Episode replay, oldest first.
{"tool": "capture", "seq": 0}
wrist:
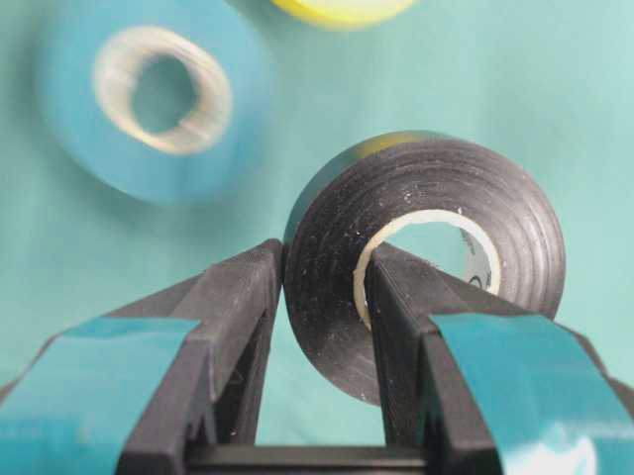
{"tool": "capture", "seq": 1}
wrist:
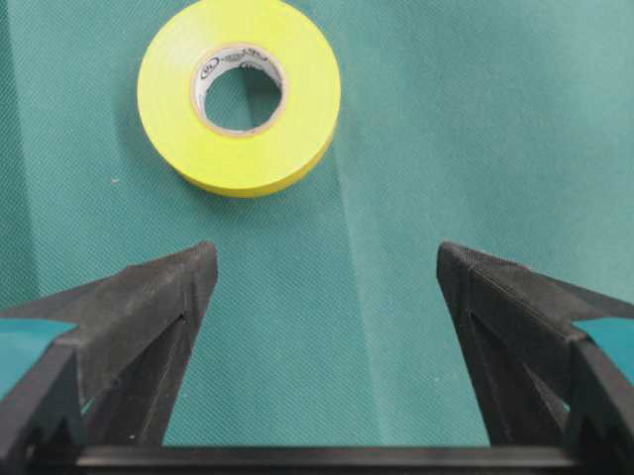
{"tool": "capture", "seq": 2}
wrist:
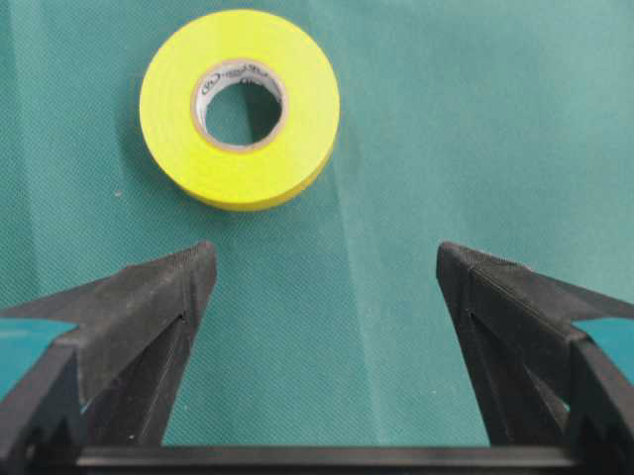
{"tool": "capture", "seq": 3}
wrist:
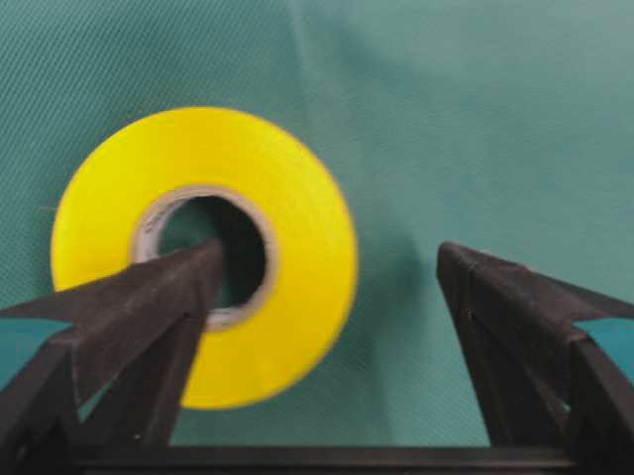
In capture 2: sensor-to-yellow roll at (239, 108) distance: 25.3cm.
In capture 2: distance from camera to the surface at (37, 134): 25.1cm.
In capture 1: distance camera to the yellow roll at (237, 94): 25.0cm.
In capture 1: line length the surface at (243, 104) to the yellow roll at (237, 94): 0.5cm.
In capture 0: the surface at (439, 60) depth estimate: 25.0cm.
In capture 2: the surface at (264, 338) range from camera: 24.0cm.
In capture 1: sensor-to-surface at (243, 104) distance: 24.9cm.
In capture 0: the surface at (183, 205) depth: 23.3cm.
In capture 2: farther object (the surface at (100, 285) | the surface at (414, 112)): The surface at (414, 112).
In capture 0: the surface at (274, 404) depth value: 24.7cm.
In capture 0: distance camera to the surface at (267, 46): 23.4cm.
